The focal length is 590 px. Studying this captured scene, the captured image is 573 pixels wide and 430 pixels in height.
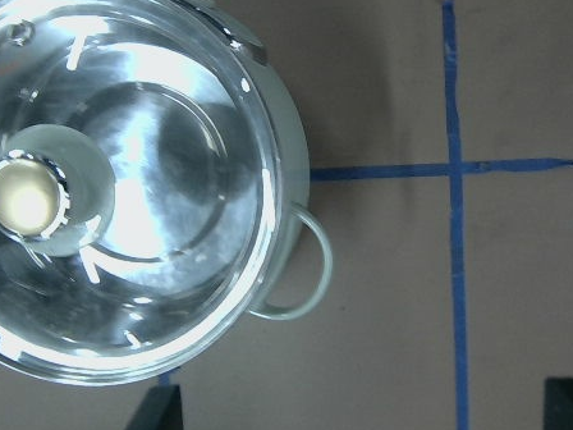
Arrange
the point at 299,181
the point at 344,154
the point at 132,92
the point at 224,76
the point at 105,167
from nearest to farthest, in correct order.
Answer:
the point at 105,167, the point at 224,76, the point at 299,181, the point at 132,92, the point at 344,154

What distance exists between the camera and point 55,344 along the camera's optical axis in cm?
38.4

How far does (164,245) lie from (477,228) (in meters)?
0.240

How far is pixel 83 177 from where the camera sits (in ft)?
1.023

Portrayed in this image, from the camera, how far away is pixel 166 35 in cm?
35.9

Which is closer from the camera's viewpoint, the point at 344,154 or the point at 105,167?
the point at 105,167

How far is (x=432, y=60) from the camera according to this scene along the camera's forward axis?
0.443 metres

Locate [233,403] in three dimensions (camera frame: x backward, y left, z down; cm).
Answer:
(-50.7, 4.4, 15.6)

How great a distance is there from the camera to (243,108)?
34.4cm

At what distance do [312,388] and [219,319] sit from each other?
0.172 meters

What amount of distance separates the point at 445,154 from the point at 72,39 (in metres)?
0.280

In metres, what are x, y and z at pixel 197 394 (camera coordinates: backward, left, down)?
(-0.510, 0.074, 0.149)

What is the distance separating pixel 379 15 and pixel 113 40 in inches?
7.74

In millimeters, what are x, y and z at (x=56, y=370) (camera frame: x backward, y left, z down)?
(-383, 142, 96)

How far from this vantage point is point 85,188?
311mm

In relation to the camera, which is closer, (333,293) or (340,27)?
(340,27)

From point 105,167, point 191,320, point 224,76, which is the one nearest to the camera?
point 105,167

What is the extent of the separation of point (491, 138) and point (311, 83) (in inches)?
5.76

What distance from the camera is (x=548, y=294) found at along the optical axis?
18.08 inches

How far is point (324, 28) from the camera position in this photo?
450 millimetres

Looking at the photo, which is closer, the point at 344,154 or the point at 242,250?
the point at 242,250

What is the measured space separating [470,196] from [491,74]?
0.312ft

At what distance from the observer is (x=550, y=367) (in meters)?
0.468
